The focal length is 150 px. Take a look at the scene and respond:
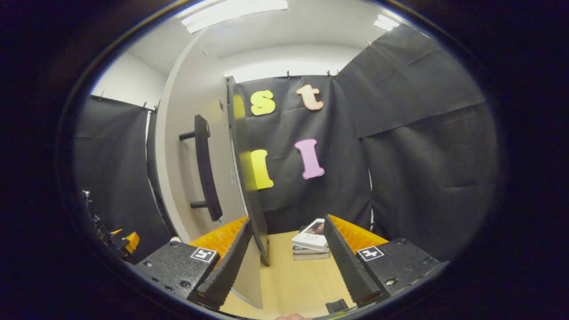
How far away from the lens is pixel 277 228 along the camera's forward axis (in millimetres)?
900

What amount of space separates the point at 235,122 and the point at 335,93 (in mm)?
888

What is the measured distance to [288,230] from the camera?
0.904 metres

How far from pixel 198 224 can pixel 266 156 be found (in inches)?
31.51

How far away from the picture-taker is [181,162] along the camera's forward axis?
14.7 cm

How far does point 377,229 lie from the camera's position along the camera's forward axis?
2.698 feet

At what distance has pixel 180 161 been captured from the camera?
0.147 metres

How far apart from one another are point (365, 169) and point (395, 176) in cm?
24.8

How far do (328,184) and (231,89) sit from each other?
0.829 m

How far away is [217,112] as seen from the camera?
0.325 metres

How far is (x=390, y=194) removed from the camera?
706 millimetres

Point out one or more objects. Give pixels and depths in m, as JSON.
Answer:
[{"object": "door", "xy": [187, 155], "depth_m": 0.166}]

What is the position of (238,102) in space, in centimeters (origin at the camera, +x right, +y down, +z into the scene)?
(-20.6, -31.0, 55.5)

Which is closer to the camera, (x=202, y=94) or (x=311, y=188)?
(x=202, y=94)

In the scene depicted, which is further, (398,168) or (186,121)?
(398,168)

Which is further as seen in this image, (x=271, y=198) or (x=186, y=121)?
(x=271, y=198)

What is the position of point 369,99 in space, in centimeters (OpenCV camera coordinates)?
(55.1, -47.3, 72.6)

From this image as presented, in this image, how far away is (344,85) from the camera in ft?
2.922
